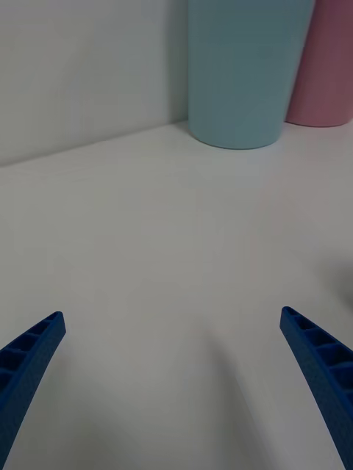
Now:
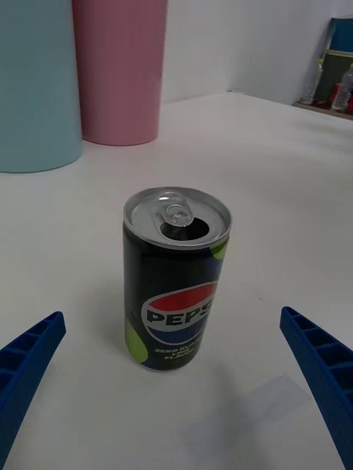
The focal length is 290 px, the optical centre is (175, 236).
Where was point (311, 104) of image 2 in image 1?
out of view
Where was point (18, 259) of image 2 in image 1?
[259, 227]
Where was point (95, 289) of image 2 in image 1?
[334, 265]
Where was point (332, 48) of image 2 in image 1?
out of view
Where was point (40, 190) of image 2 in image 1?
[256, 167]
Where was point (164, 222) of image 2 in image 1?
out of view
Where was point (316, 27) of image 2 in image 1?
out of view
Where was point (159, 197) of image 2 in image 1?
out of view
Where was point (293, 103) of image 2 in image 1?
out of view
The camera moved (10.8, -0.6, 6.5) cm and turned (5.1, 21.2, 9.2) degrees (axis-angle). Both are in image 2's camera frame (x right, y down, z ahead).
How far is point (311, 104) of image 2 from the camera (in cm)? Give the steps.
Match in image 1: out of view, so can't triangulate
Depth ≈ 159.6 cm
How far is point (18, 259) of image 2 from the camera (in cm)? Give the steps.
Match in image 1: (259, 227)
Lens distortion: small
Corrected for the turn = (259, 227) rotated by (-5.1, -21.2, -9.2) degrees = (149, 249)
Shift in x = 149 - 18 = 131 px
Pixels from centre = 149 - 175 = -26 px
Depth = (focal length · move right - pixels from centre · move ahead) / shift = (290 · 10.8 - (-26) · 6.5) / 131 = (3132 - (-169)) / 131 = 3301 / 131 = 25.2 cm
